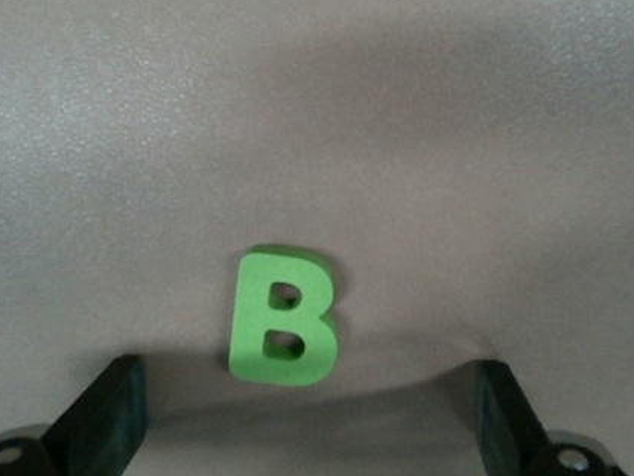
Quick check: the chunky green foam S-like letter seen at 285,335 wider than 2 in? Nope
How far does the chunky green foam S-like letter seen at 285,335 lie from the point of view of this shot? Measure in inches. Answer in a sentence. Seen from the camera, the chunky green foam S-like letter seen at 285,335 lies at a depth of 5.5 in.
